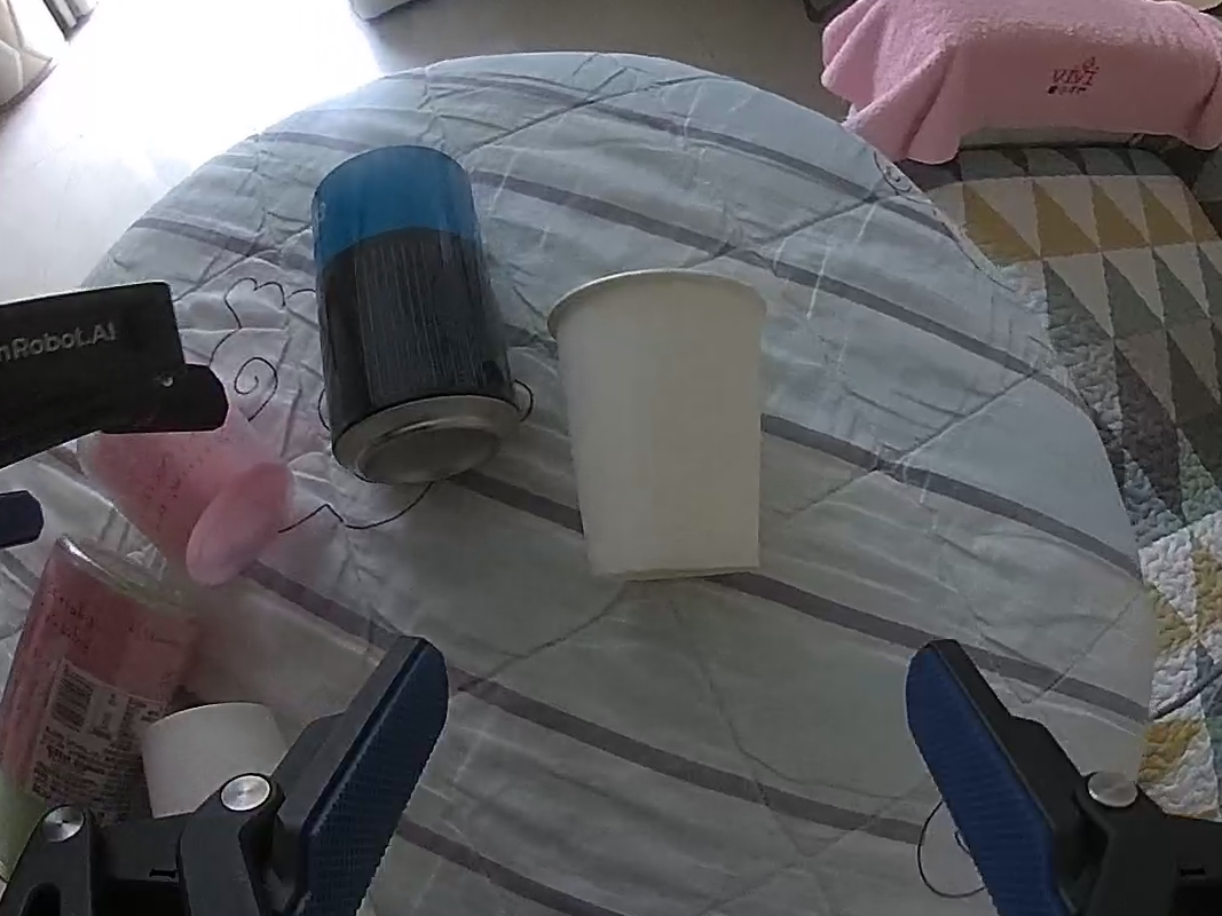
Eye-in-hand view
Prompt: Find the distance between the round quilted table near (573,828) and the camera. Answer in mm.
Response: 215 millimeters

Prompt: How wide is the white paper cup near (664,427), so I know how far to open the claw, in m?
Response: 0.060 meters

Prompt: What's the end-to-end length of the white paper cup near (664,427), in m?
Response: 0.091 meters

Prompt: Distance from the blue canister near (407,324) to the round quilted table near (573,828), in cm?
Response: 17.4 centimeters

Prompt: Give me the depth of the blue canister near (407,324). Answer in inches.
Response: 8.2 inches

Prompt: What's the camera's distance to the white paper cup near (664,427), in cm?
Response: 20.5 centimeters

